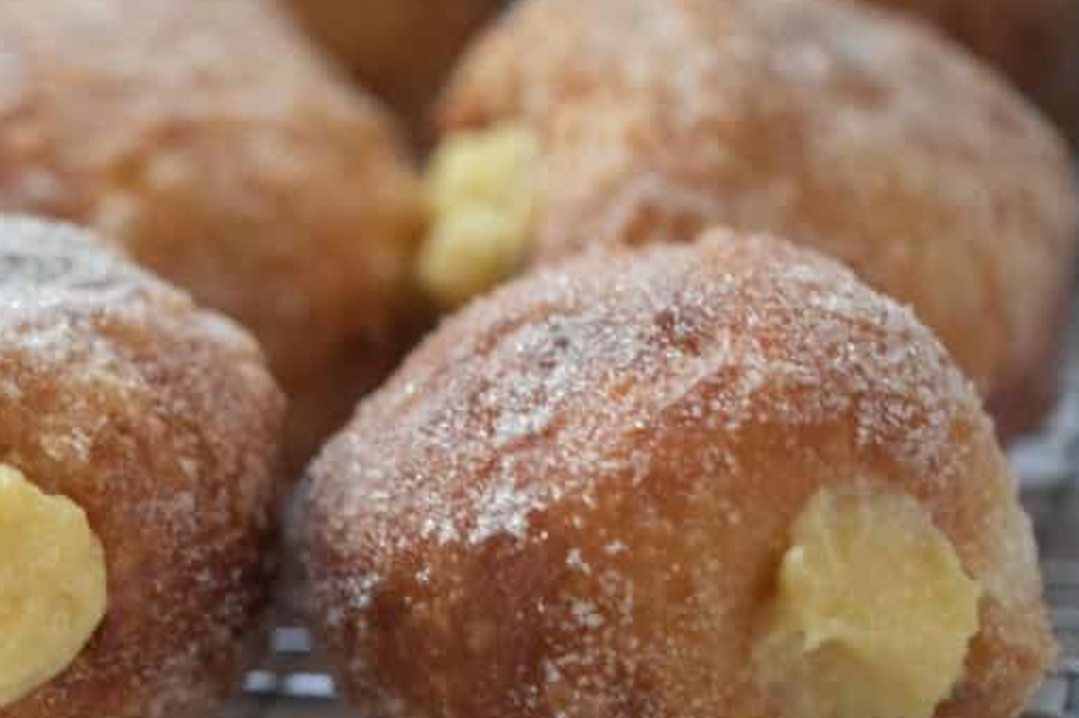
1. Compute the depth of the brioche donut at column 674, row 546 in camera coordinates. Answer in a sentence.
The camera is separated from the brioche donut at column 674, row 546 by 43.1 cm.
2. Quick check: how far is the blurred donut in background at column 132, row 151 from the brioche donut at column 674, row 546? Answer in a sentence.
distance from the blurred donut in background at column 132, row 151 to the brioche donut at column 674, row 546 is roughly 11.2 cm
3. Estimate the distance between the camera and the surface at column 619, row 47. Answer in a sentence.
The surface at column 619, row 47 lies at roughly 51.4 cm from the camera.
4. Depth estimate for the blurred donut in background at column 132, row 151, please. Answer in a sentence.
The blurred donut in background at column 132, row 151 appears at a camera distance of 51.5 cm.
5. Taking depth into account, what's the distance between the surface at column 166, row 355 and the surface at column 687, row 364? Answer in a sentence.
The surface at column 166, row 355 and the surface at column 687, row 364 are 6.0 cm apart.
6. how far is the surface at column 619, row 47 from the surface at column 32, row 385 in real life
Answer in a sentence.
In the real scene, the surface at column 32, row 385 and the surface at column 619, row 47 are separated by 11.1 cm, point to point.
7. Quick one: depth of the surface at column 32, row 385? Answer in a sentence.
In this image, the depth of the surface at column 32, row 385 is roughly 44.5 cm.
